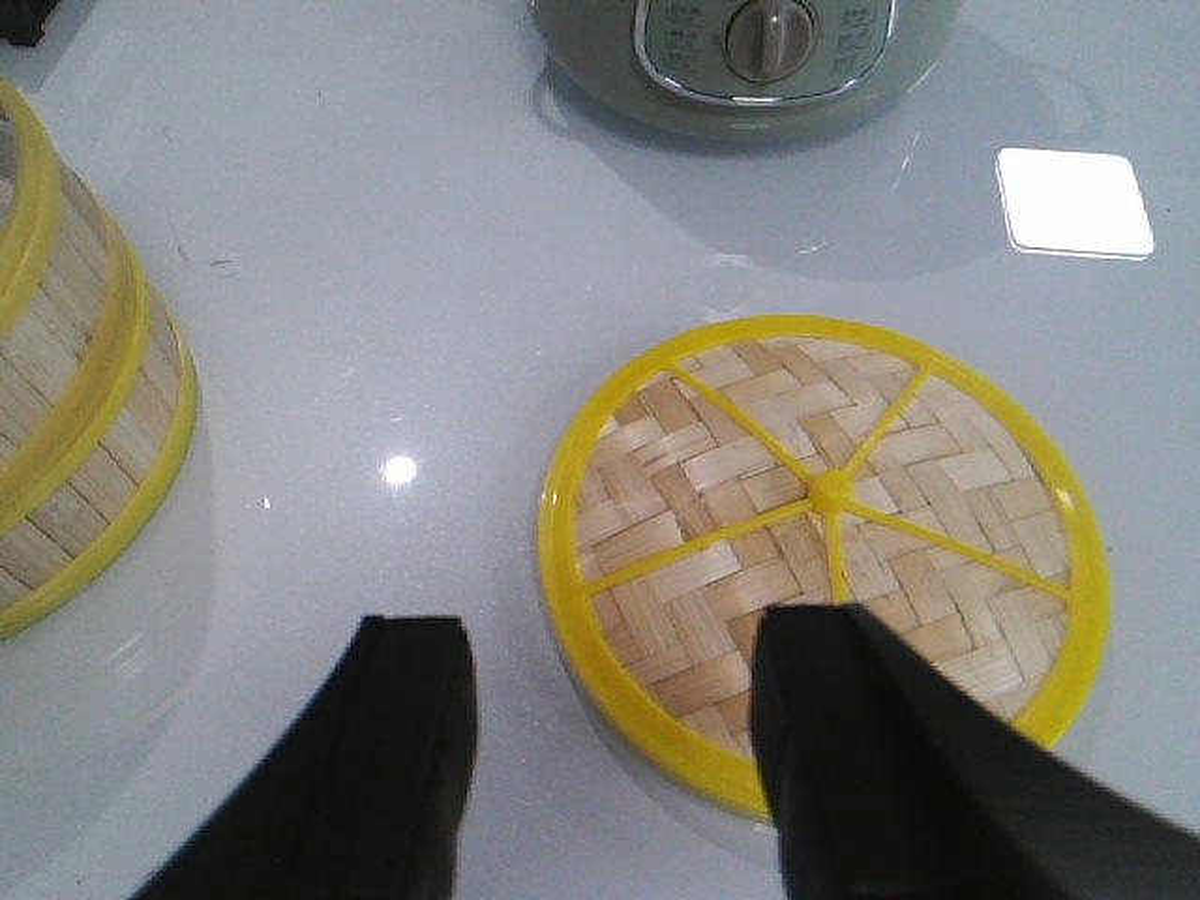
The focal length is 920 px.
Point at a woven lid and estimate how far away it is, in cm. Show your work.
Location: (824, 542)
Endpoints: (549, 615), (1080, 487)
Span in pixels = √((1080 - 549)² + (615 - 487)²) = 546 px
True span ≈ 22.1 cm
Depth = focal length × true span / span in pixels = 920 × 22.1 / 546 = 37.2 cm
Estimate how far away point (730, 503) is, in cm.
35.3
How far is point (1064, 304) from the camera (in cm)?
45.6
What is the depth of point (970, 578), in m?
0.343
